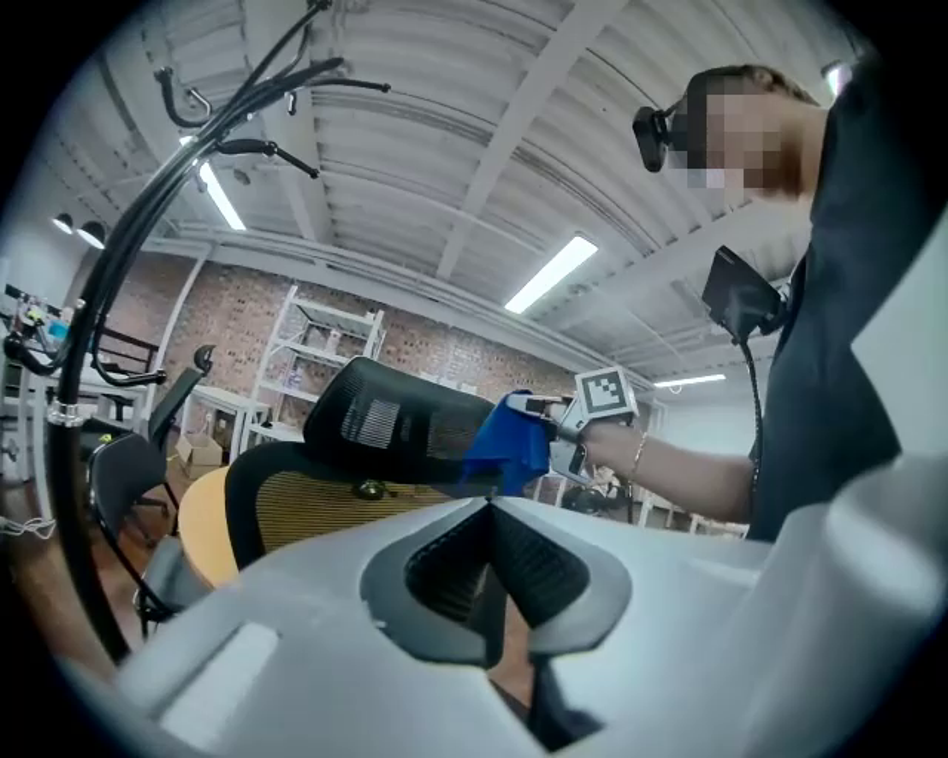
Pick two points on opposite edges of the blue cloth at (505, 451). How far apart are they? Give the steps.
Real size ≈ 12.2 cm
Edge pixels: (478, 430), (537, 476)
Size in pixels = √((537 − 478)² + (476 − 430)²) = 75 px
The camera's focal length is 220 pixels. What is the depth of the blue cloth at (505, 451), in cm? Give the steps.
Distance = focal length × real size ÷ size in pixels = 220 × 12.2 ÷ 75 = 35.8 cm
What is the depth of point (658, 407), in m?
4.151
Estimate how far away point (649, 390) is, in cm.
396.4
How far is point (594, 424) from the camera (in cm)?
28.0
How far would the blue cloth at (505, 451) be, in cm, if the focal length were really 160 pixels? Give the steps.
Distance = focal length × real size ÷ size in pixels = 160 × 12.2 ÷ 75 = 26.0 cm
